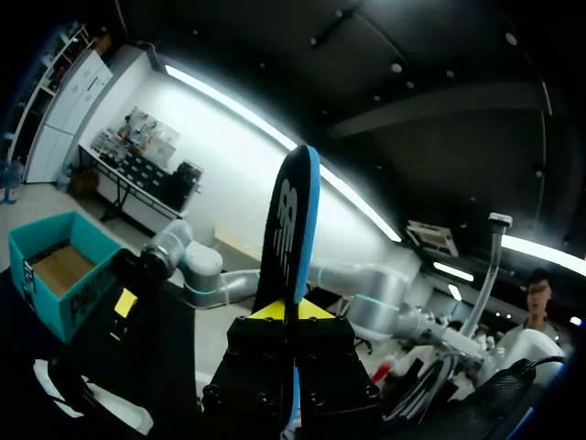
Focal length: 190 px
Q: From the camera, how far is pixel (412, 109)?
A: about 139.1 cm
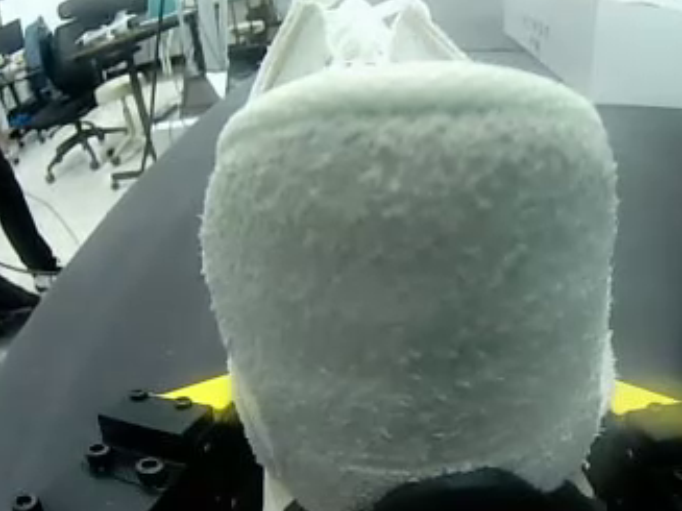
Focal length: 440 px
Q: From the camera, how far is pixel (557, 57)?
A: about 39.0 cm
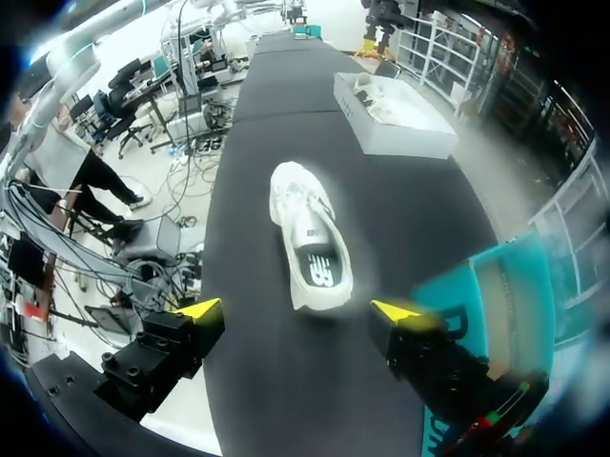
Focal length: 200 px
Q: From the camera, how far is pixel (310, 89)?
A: about 66.6 cm
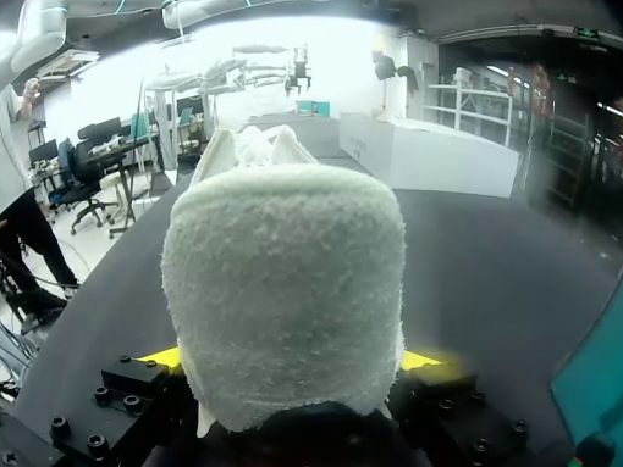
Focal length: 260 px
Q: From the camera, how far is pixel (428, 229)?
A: about 26.9 cm
